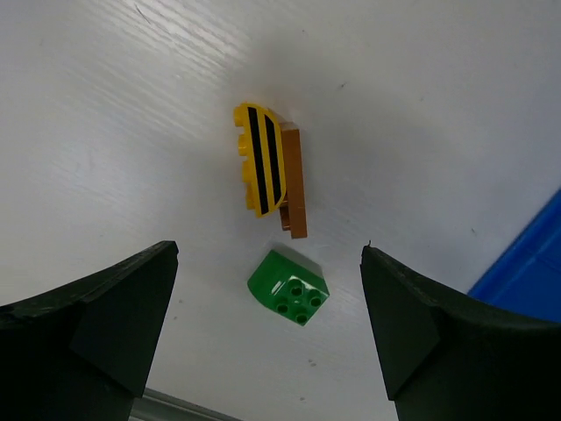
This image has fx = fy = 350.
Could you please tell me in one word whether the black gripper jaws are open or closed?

Open

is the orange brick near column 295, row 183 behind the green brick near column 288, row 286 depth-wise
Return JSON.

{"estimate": false}

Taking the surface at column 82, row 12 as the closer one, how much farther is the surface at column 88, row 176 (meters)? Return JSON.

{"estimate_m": 0.032}

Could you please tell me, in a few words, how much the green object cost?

Sorry, the photo can't tell.

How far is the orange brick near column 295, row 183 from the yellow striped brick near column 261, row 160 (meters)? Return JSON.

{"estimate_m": 0.023}

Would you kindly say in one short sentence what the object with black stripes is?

It is a yellow toy building brick.

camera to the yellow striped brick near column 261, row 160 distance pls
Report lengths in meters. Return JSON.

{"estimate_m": 0.186}

